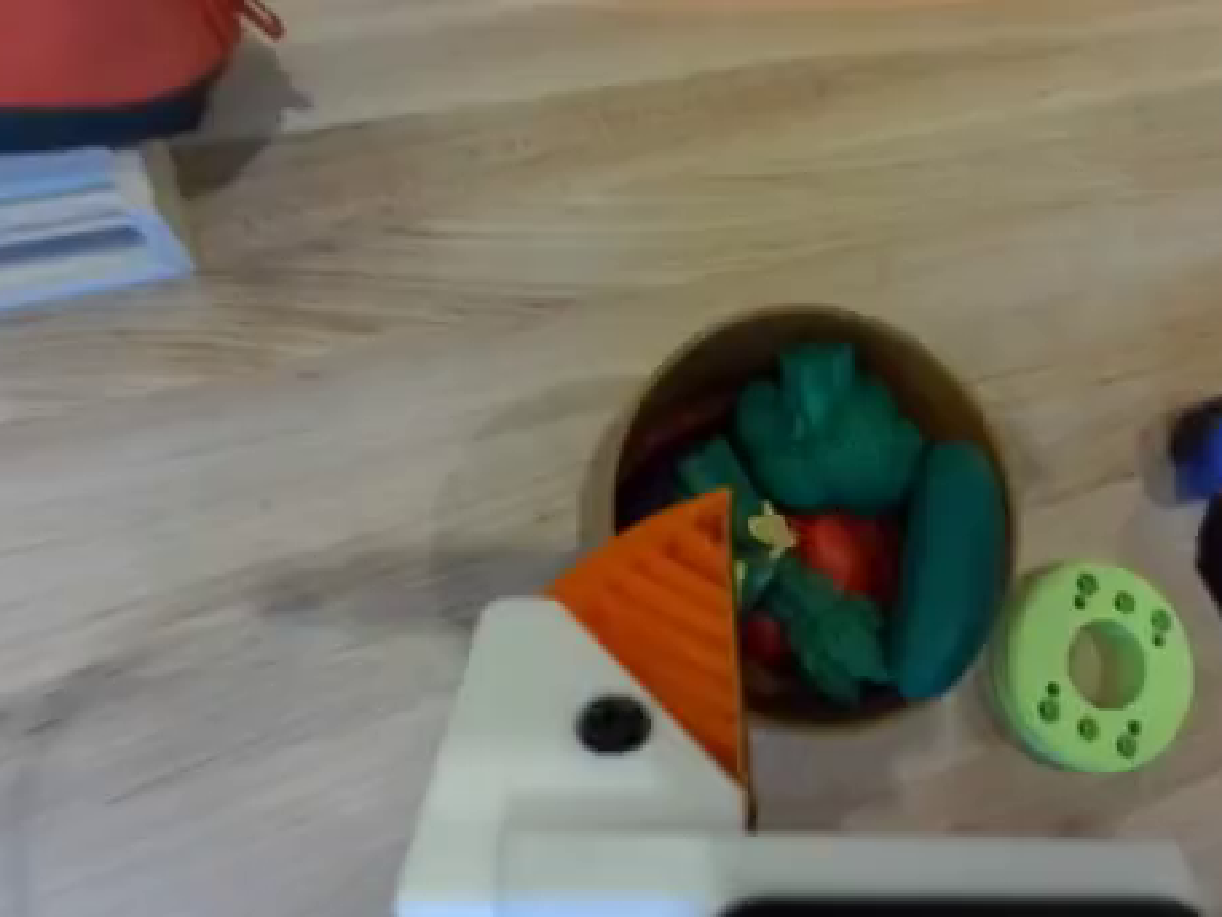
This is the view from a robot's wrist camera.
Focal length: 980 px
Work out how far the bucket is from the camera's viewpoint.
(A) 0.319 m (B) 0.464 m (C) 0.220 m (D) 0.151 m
(A)
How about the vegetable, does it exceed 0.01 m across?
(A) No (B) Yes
(B)
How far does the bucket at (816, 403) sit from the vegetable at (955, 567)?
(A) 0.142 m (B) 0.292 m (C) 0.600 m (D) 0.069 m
(D)
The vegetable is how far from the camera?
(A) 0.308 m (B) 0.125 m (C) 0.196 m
(A)
